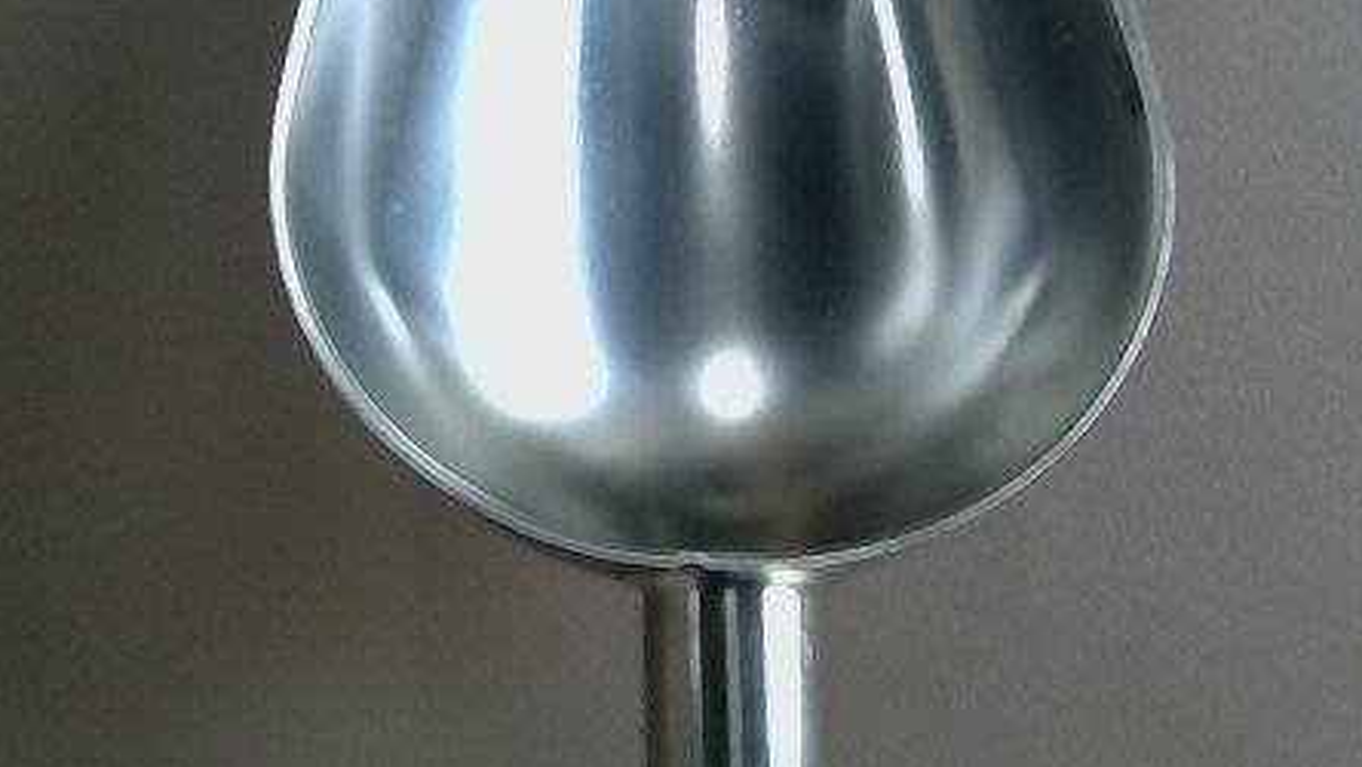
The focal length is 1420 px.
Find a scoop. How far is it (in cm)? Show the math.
Location: (722, 170)
Edge pixels: (311, 340), (1139, 340)
Size in the image = 1139 − 311 = 828 px
Actual size ≈ 8.2 cm
Distance = focal length × actual size / size in the image = 1420 × 8.2 / 828 = 14.1 cm
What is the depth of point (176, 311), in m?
0.230
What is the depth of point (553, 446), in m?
0.139
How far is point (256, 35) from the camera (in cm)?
23.2
